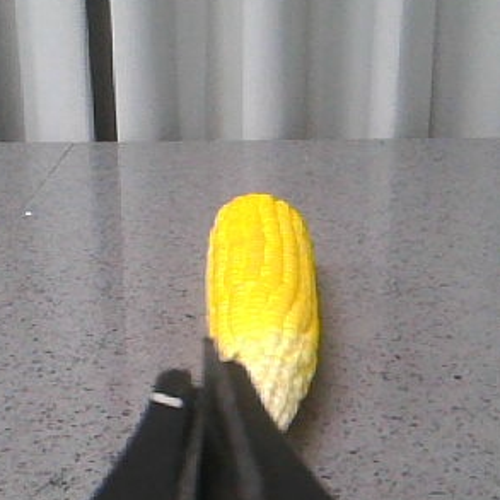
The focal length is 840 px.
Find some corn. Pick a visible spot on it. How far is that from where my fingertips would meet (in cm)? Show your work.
Where the fingertips would meet: at (212, 430), depth ≈ 11.7 cm
Corn: at (261, 284), depth ≈ 33.3 cm
Ahead = object depth - fingertip depth = 33.3 - 11.7 = 21.6 cm
Right of the fingertips ≈ 2.5 cm
Down from the fingertips ≈ 0.1 cm
Straight-line distance = √(ahead² + right² + down²) = √(21.6² + 2.5² + 0.1²) = 21.7 cm
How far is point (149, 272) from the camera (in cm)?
46.3
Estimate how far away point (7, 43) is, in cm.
76.6
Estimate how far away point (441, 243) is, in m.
0.496
